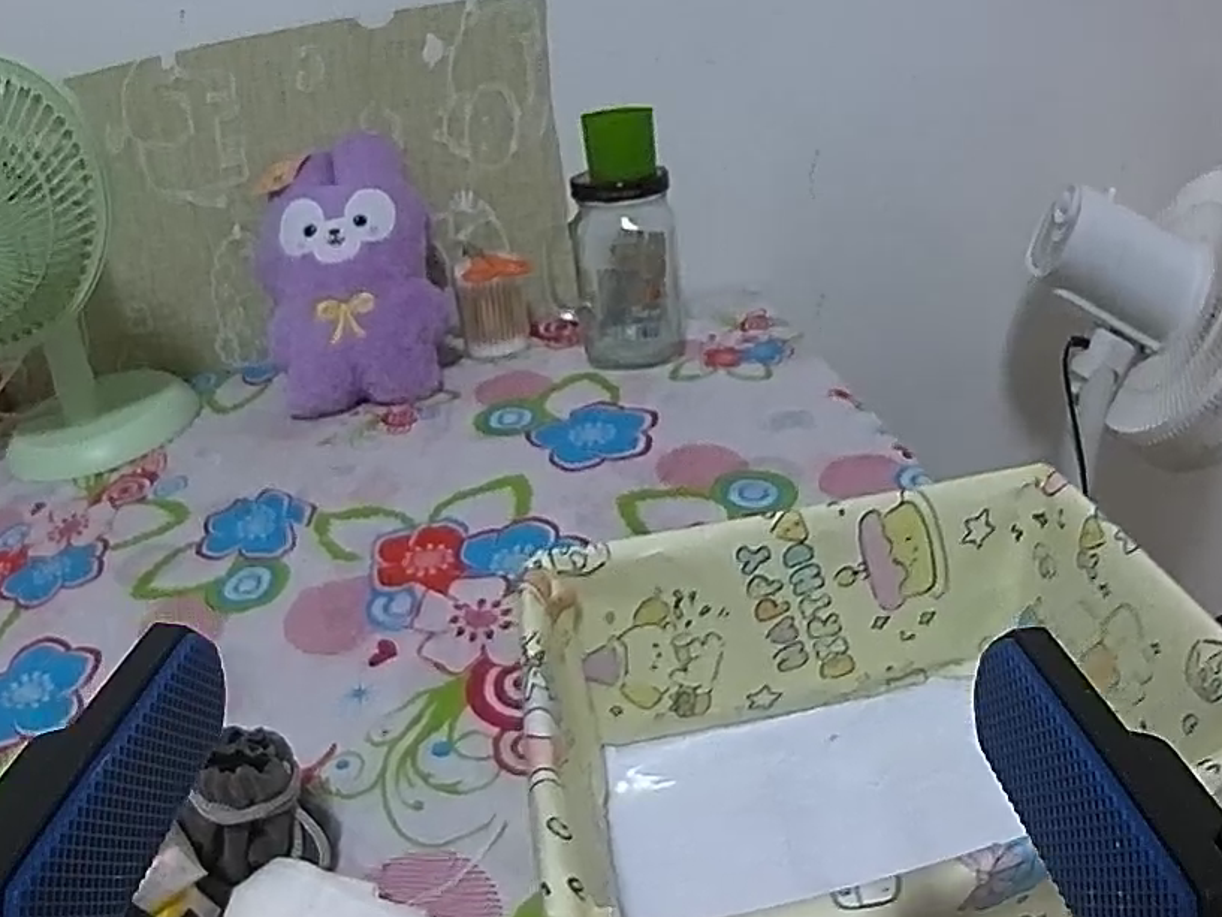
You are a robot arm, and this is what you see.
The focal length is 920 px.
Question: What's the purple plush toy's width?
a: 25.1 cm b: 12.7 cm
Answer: b

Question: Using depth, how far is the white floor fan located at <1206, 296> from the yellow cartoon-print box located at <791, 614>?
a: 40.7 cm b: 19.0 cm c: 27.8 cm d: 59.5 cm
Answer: d

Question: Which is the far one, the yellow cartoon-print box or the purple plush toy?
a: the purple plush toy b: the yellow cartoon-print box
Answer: a

